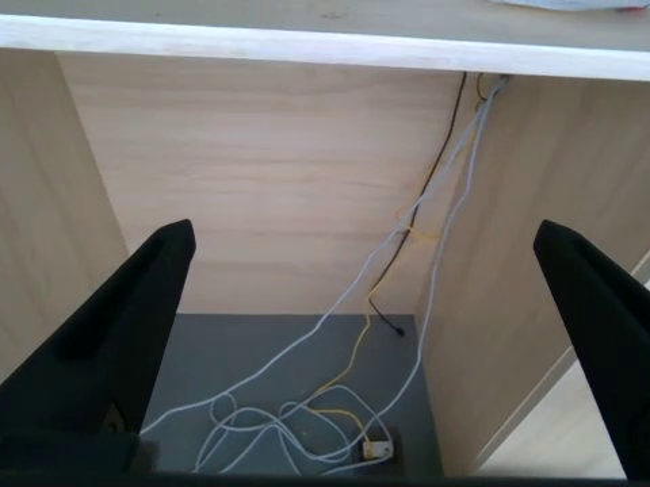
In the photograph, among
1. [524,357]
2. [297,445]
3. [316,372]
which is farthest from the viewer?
[316,372]

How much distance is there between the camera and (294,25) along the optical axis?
0.302 metres

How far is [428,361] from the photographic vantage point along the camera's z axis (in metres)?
1.180

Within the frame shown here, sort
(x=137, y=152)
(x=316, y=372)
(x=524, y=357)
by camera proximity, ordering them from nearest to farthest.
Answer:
(x=524, y=357) → (x=137, y=152) → (x=316, y=372)

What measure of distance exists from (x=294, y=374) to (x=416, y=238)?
18.80 inches

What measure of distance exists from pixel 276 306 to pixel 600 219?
2.971 ft

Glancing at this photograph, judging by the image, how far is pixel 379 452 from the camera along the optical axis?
3.500 ft

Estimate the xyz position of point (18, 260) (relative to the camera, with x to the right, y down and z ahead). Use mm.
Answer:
(-479, 28, 709)

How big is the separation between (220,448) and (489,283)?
736 millimetres

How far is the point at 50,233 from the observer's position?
2.561 ft

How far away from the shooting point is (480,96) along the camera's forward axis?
0.803m

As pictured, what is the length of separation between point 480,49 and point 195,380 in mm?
1082

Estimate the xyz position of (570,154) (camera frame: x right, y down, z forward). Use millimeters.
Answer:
(328, -117, 595)

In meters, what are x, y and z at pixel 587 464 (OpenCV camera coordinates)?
(0.509, 0.431, 0.851)

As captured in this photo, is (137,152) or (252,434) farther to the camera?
(252,434)

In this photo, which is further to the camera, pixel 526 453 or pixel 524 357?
pixel 526 453

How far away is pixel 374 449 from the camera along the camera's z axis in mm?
1070

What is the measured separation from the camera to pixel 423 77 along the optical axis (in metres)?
0.817

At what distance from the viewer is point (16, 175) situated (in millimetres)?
694

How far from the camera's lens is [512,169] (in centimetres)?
74.2

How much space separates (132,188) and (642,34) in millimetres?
907

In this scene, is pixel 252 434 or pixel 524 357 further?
pixel 252 434

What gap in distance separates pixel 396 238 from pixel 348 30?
815 millimetres
